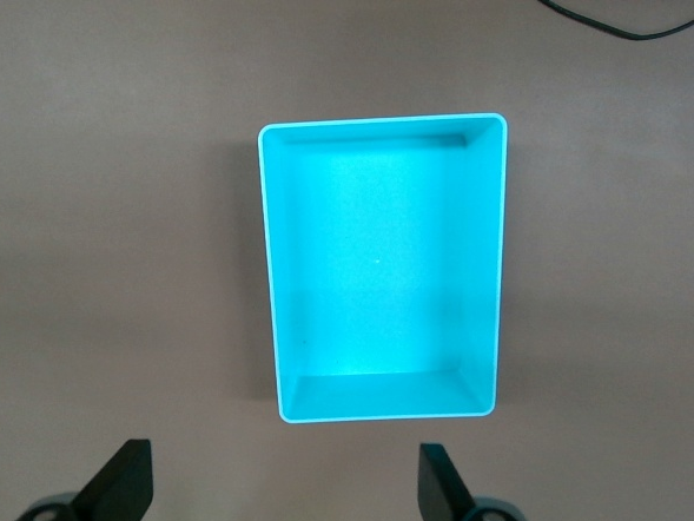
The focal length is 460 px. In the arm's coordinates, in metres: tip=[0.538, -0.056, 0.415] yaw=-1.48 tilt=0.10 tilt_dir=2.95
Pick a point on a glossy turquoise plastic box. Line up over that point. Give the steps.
Glossy turquoise plastic box: at (383, 209)
Spot straight below the gripper: (317, 261)
Offset right in the image ≈ 0.081 m
Offset up in the image ≈ 0.064 m
Image right, in the arm's axes = (cos(yaw), sin(yaw)) = (cos(-1.48), sin(-1.48)) = (0.091, -0.996)
Image up, in the arm's axes = (-sin(yaw), cos(yaw)) = (0.996, 0.091)
Move = offset right × image right + offset up × image up = 0.081 × (0.091, -0.996) + 0.064 × (0.996, 0.091) = (0.071, -0.075) m
Target = tip + move = (0.538, -0.056) + (0.071, -0.075) = (0.609, -0.131) m
Length of the move = √(0.071² + (-0.075)²) = 0.103 m
Already lined up (within 0.02 m)? 0.103 ≥ 0.02, so no
